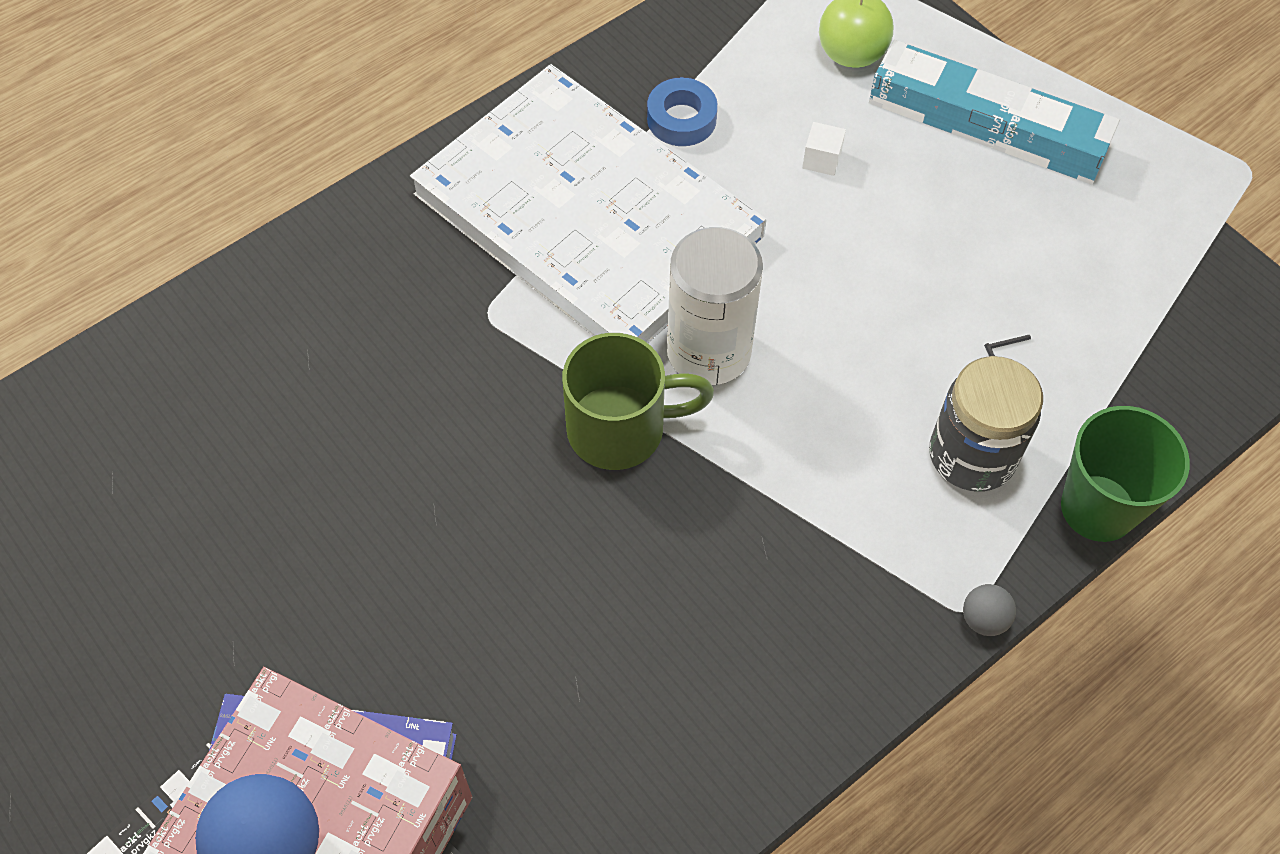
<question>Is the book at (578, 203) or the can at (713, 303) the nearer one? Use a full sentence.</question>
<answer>Checking the book at (578, 203) against the can at (713, 303), the one with less depth is the can.</answer>
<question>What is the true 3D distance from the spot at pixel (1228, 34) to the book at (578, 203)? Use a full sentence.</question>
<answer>The distance of the spot at pixel (1228, 34) from the book at (578, 203) is about 172.6 cm.</answer>
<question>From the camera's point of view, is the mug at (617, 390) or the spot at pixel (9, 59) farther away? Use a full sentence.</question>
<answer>Comparing the mug at (617, 390) and the spot at pixel (9, 59), the more distant object is the spot at pixel (9, 59).</answer>
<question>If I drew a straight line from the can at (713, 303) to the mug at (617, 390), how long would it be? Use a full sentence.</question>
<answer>The real-world distance between the can at (713, 303) and the mug at (617, 390) is approximately 13.2 cm.</answer>
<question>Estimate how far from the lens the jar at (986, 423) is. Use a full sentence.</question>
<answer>The depth of the jar at (986, 423) is 100.9 cm.</answer>
